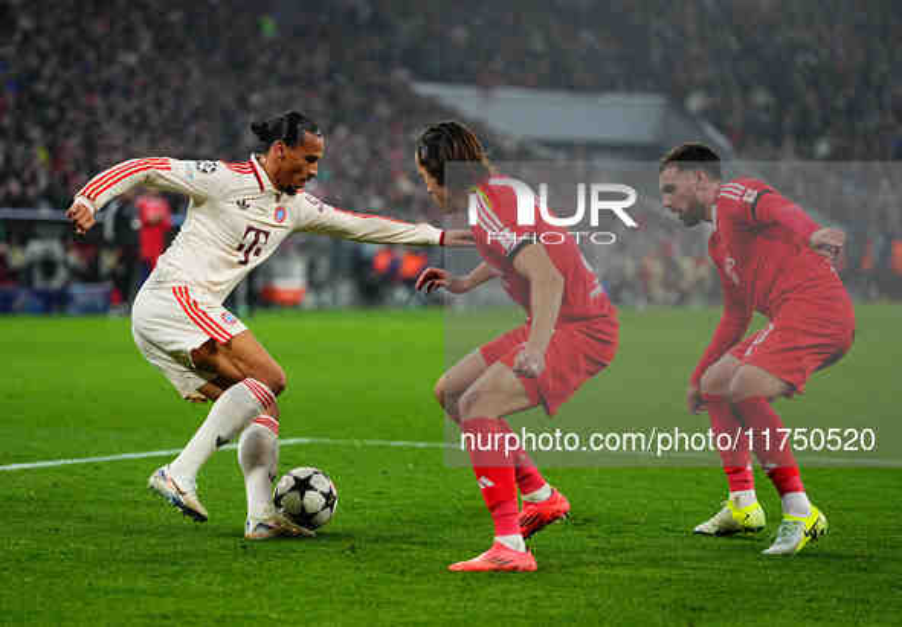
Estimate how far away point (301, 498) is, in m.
11.672
